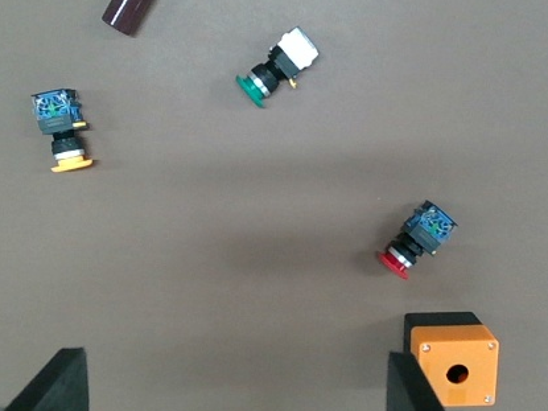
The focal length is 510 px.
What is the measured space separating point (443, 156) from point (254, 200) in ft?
0.648

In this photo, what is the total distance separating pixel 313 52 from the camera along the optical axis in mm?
470

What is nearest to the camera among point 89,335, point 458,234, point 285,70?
point 285,70

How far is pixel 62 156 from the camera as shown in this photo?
1.610 ft

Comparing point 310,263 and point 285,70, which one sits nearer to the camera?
point 285,70

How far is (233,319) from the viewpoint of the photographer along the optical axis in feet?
1.849

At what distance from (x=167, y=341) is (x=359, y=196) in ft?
0.867

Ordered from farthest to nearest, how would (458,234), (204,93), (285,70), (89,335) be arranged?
(89,335)
(458,234)
(204,93)
(285,70)

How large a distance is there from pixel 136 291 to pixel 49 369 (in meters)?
0.433

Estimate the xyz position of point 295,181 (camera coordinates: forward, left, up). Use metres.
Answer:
(0.525, -0.022, 0.025)

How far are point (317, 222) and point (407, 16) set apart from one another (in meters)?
0.223

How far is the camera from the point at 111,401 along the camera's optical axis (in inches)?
23.26

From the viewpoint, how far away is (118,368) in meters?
0.580

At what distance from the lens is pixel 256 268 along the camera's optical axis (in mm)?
549

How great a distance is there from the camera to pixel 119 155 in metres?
0.521

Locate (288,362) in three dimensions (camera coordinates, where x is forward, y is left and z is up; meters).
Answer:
(0.576, -0.016, -0.173)

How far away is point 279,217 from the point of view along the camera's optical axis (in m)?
0.535

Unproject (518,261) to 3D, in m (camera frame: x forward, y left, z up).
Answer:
(0.543, -0.259, -0.059)

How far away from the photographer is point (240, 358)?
1.888ft

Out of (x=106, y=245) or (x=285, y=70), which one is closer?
(x=285, y=70)

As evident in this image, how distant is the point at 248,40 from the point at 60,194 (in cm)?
25.2

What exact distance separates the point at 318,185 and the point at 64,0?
0.310 m

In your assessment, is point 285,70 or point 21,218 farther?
point 21,218
